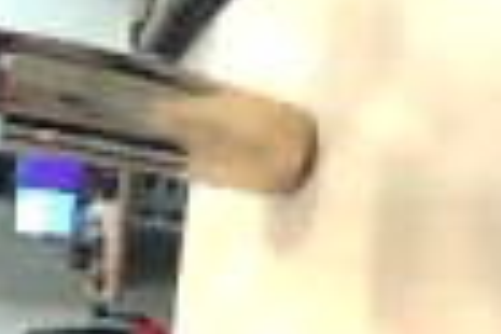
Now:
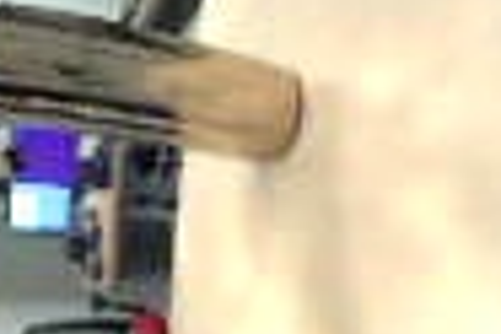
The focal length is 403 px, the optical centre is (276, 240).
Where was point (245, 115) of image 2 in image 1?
[254, 152]
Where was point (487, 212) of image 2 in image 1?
[492, 267]
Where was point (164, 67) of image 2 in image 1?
[173, 101]
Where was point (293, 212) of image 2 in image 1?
[301, 248]
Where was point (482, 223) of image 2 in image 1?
[487, 277]
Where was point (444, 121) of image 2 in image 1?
[454, 172]
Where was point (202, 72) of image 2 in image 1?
[211, 108]
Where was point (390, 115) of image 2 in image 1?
[401, 161]
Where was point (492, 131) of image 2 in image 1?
out of view
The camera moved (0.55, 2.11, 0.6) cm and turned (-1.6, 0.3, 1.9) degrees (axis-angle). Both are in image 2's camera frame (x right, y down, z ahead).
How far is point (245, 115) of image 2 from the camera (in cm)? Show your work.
Match in image 1: (254, 152)
Lens distortion: small
Corrected for the turn = (254, 152) rotated by (1.6, -0.3, -1.9) degrees = (249, 141)
Disparity in y = 141 - 115 = 26 px
Pixels from centre = 141 - 240 = -99 px
Depth = (focal length * move down - pixels from centre * move ahead) / disparity = (403 * 2.11 - (-99) * 0.6) / 26 = (850.33 - (-59.4)) / 26 = 909.73 / 26 = 35.0 cm
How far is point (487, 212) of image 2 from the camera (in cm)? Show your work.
Match in image 1: (492, 267)
Lens distortion: too large to triangulate
Depth: about 21.3 cm
